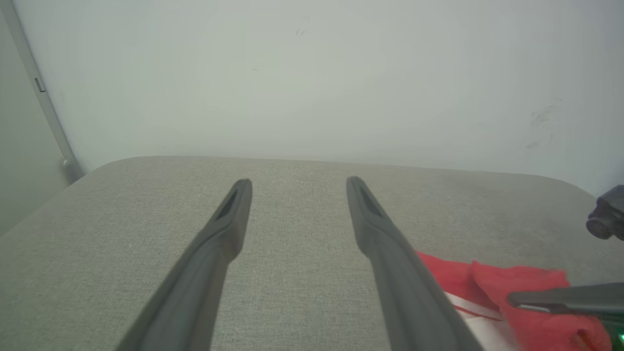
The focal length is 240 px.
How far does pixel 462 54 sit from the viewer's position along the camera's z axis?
0.593 m

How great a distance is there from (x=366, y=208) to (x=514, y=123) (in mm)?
863

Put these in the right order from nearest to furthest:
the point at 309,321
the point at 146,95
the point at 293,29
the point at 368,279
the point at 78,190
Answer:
1. the point at 309,321
2. the point at 368,279
3. the point at 78,190
4. the point at 293,29
5. the point at 146,95

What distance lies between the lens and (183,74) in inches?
23.49

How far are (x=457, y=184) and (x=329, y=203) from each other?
28.1 centimetres

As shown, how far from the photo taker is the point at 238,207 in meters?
0.084

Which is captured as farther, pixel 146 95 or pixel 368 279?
pixel 146 95

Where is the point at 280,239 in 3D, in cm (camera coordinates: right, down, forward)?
(-4.2, 8.3, 31.3)

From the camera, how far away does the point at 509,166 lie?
0.772 m

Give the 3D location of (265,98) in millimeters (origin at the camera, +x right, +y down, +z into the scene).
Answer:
(-124, -207, 633)

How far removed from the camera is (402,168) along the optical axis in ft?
1.740

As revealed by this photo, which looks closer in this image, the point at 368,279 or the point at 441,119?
the point at 368,279

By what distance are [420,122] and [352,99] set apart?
213mm

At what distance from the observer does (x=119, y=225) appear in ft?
1.036

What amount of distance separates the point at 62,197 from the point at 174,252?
261 millimetres

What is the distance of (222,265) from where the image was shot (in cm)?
7.2

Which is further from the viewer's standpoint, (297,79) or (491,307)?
(297,79)

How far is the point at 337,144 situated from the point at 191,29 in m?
0.471

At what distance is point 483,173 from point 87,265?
27.90 inches

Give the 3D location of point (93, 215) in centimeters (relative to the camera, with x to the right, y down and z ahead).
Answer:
(-31.2, 5.7, 33.1)

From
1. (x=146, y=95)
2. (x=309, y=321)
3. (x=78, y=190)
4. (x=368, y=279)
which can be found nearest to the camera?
(x=309, y=321)

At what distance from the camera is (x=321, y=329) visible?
8.94 inches

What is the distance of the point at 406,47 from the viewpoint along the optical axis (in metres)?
0.580
